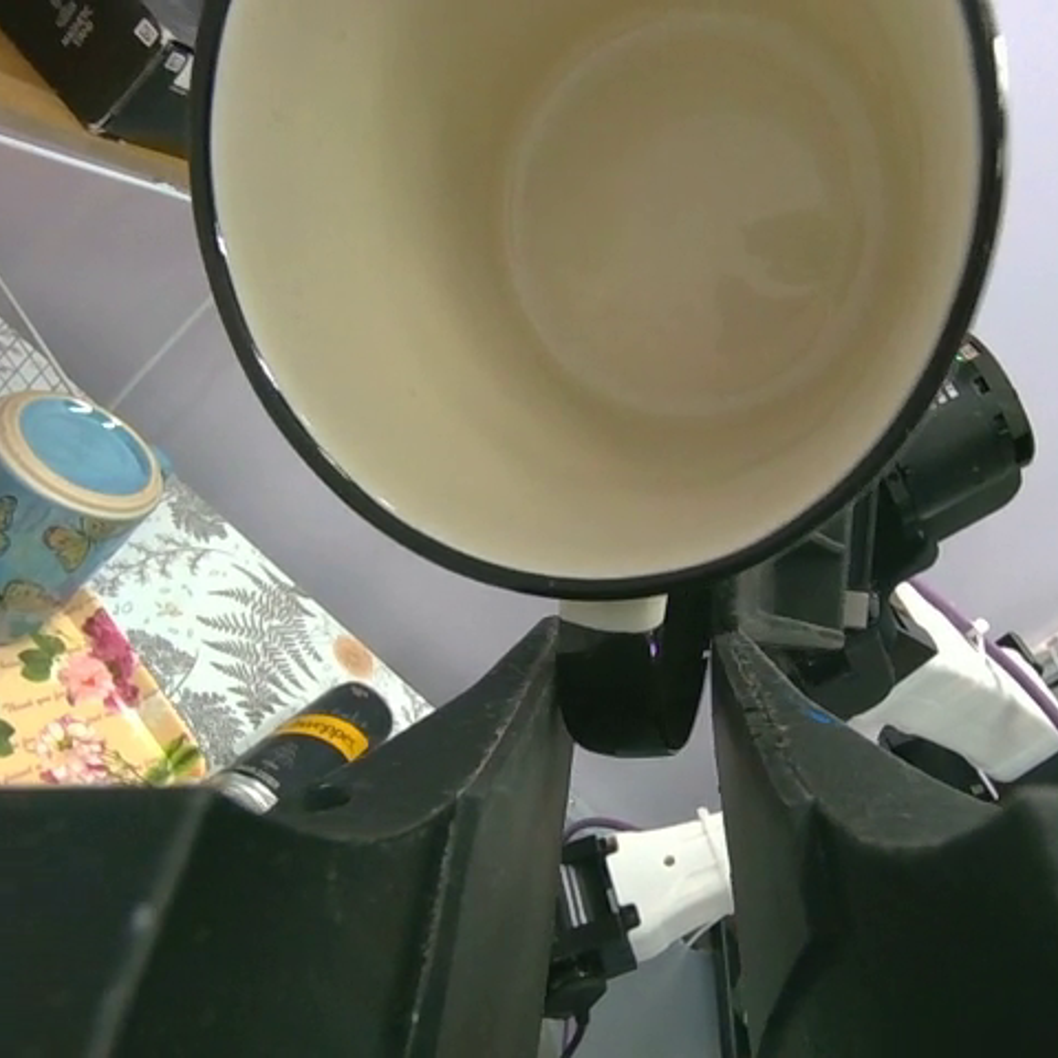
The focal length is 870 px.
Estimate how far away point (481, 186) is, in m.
0.129
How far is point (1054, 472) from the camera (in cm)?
73.1
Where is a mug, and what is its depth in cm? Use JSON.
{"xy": [596, 287], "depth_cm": 13.7}
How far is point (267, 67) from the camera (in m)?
0.098
